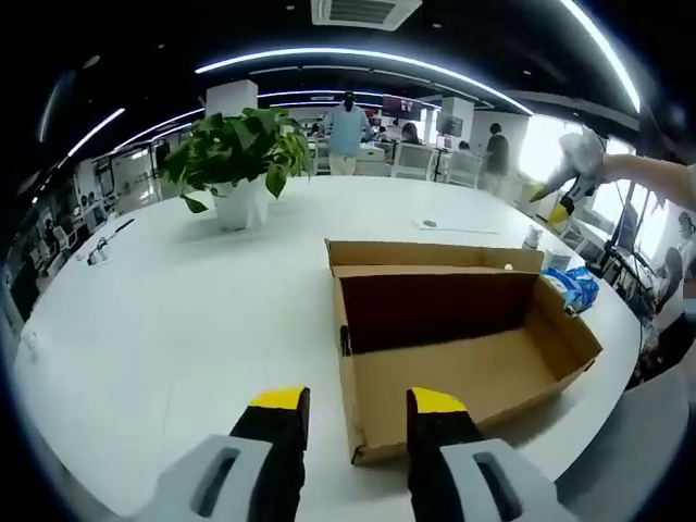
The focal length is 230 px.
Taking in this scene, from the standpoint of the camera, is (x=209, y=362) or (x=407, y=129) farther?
(x=407, y=129)

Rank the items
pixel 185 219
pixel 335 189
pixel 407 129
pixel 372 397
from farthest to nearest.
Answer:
pixel 407 129
pixel 335 189
pixel 185 219
pixel 372 397

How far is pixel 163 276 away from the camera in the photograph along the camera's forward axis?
1.099ft

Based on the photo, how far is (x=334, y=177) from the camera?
0.955 meters

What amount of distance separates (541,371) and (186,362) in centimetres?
46.5

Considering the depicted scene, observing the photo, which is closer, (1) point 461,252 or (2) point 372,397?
(2) point 372,397

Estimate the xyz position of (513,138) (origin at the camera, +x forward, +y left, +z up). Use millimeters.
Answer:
(3559, -3559, 3326)

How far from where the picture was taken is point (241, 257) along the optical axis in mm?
399

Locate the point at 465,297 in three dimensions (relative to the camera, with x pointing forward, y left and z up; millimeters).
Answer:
(257, -130, -17)

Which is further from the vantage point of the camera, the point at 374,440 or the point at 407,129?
the point at 407,129

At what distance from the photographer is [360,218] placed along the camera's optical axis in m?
0.572

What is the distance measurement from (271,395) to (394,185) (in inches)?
37.92

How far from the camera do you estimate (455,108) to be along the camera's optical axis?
13.521ft

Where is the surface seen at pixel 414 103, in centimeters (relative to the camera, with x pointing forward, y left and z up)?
(240.1, -78.4, 250.7)

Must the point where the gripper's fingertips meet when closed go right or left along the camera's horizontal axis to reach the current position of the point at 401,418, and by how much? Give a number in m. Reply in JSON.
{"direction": "right", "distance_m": 0.044}

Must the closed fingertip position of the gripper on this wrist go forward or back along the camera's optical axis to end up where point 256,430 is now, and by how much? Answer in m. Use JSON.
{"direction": "back", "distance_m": 0.059}

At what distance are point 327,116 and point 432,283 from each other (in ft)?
9.341

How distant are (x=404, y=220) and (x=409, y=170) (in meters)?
2.174

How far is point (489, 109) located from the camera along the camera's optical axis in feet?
12.701

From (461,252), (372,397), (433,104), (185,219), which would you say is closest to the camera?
(372,397)

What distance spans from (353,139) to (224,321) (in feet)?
8.783

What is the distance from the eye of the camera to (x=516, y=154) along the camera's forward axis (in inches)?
142.33

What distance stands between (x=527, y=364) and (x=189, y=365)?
0.437 metres

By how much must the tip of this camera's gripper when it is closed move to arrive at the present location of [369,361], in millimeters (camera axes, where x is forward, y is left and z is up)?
(119, -14, -35)

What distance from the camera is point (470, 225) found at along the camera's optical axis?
615 millimetres

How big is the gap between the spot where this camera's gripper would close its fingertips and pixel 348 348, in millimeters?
35

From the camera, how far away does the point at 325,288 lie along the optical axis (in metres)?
0.343
